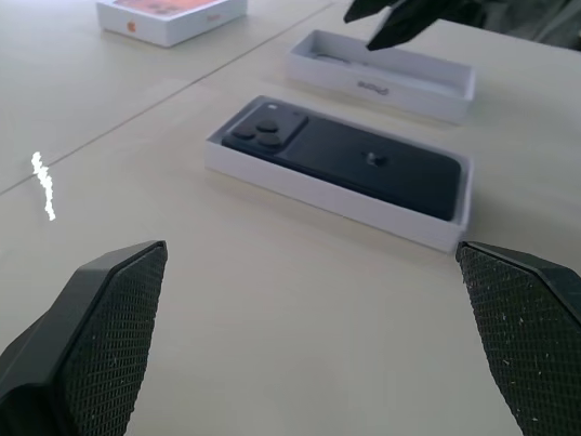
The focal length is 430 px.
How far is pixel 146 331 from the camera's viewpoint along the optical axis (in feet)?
0.29

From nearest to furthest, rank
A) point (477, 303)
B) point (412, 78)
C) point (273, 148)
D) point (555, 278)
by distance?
1. point (555, 278)
2. point (477, 303)
3. point (273, 148)
4. point (412, 78)

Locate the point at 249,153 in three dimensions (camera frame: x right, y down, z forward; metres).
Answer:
(-0.027, -0.042, 0.280)

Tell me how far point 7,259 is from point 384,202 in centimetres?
20.9

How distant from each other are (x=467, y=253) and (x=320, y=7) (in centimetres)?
64.9

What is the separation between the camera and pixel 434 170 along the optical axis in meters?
0.29

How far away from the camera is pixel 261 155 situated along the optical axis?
0.28m

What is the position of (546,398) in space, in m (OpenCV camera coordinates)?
(0.042, 0.030, 0.071)

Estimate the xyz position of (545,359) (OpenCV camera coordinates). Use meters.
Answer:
(0.042, 0.024, 0.072)

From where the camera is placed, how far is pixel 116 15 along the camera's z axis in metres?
0.45

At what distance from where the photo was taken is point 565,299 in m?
0.07

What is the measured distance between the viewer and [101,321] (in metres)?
0.07

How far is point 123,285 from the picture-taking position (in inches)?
2.98

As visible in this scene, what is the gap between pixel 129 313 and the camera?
77 mm

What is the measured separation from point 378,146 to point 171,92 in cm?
18.9

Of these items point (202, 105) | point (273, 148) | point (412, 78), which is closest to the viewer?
point (273, 148)

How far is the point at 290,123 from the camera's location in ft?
1.02

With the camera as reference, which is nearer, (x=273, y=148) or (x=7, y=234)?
(x=7, y=234)

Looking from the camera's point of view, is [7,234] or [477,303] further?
[7,234]

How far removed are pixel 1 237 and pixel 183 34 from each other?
1.058ft

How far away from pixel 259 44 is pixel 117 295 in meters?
0.47

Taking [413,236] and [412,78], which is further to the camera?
[412,78]

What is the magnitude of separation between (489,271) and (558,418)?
3.0 centimetres
